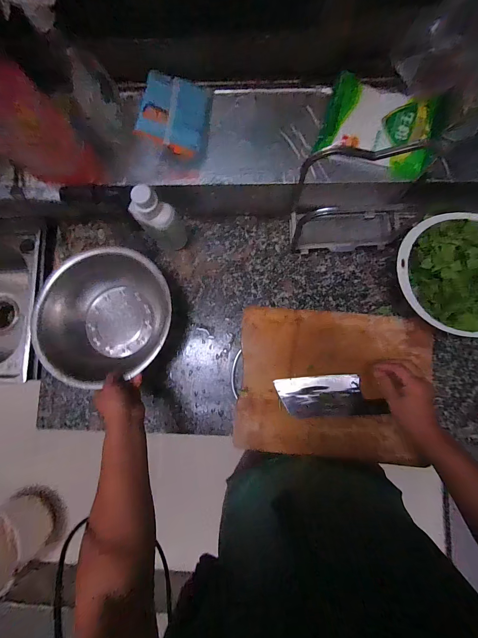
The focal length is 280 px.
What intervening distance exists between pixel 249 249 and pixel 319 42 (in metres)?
0.369

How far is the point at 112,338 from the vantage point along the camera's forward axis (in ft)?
2.037

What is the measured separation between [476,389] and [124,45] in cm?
90.5

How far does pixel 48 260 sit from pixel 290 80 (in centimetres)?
64.6

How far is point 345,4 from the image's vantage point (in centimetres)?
43.4

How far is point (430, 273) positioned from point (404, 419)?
10.28 inches

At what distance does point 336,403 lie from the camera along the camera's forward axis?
57.1 cm

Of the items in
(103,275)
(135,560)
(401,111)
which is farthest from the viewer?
(103,275)

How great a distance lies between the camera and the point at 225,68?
515 millimetres

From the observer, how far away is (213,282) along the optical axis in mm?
635

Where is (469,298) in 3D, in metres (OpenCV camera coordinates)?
(0.406, -0.035, 0.492)

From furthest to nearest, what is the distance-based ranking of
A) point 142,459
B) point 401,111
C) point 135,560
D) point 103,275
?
point 103,275
point 401,111
point 142,459
point 135,560

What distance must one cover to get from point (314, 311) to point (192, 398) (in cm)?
32.3

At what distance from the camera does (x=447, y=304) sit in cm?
50.0

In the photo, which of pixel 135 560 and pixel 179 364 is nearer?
pixel 135 560

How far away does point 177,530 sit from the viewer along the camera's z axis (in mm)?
600

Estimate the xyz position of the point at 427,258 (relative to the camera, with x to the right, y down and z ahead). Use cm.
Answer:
(34.3, -11.0, 50.9)

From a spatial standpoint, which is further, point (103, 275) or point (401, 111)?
point (103, 275)

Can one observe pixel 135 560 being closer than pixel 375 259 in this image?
Yes

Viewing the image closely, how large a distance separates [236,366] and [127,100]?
0.540 metres

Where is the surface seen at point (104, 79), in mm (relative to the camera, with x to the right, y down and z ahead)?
(-225, -401, 468)

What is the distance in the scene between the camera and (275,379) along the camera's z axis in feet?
1.911

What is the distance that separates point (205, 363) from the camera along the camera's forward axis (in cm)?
61.4
